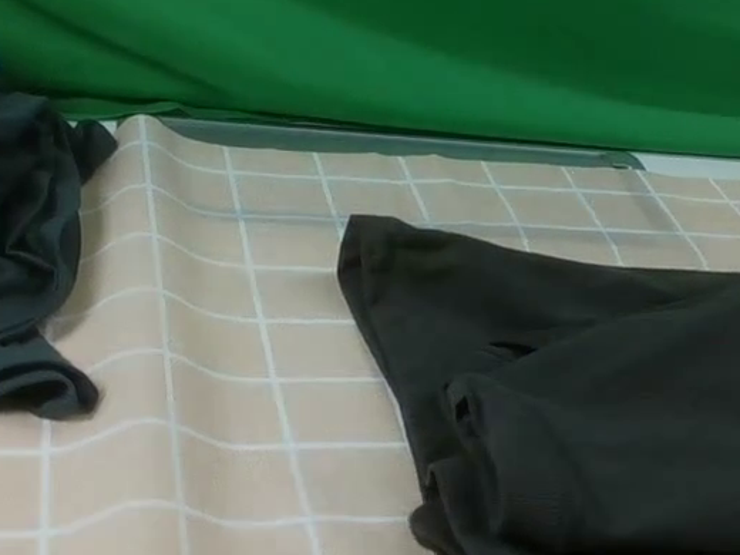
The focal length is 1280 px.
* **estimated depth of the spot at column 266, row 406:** 51.2 cm
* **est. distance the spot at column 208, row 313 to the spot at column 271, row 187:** 11.2 cm
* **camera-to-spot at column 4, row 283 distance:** 52.6 cm
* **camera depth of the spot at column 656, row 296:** 59.3 cm
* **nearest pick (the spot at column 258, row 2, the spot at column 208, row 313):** The spot at column 208, row 313
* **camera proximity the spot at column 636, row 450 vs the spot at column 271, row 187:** The spot at column 636, row 450
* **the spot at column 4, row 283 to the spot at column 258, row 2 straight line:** 21.3 cm
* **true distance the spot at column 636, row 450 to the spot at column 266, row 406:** 14.5 cm
